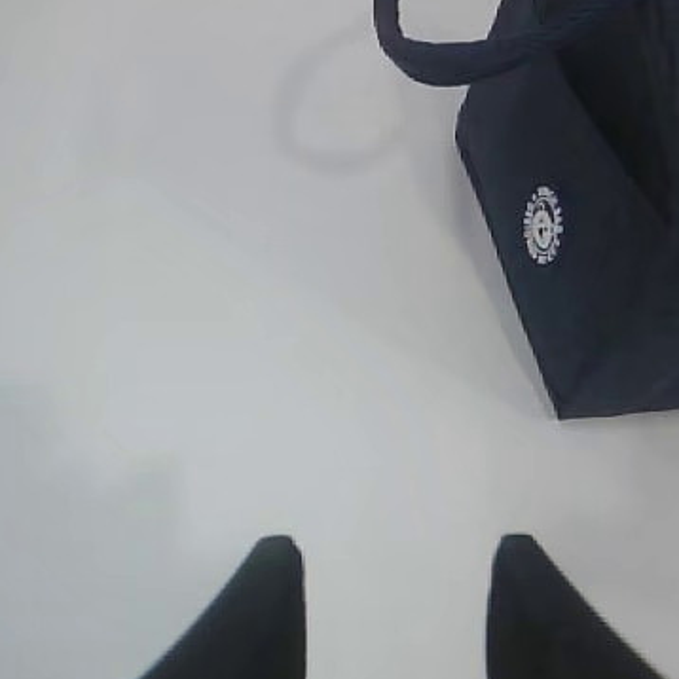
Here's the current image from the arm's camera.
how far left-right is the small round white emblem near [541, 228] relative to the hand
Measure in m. right by 0.066m
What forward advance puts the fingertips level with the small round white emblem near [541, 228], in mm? 303mm
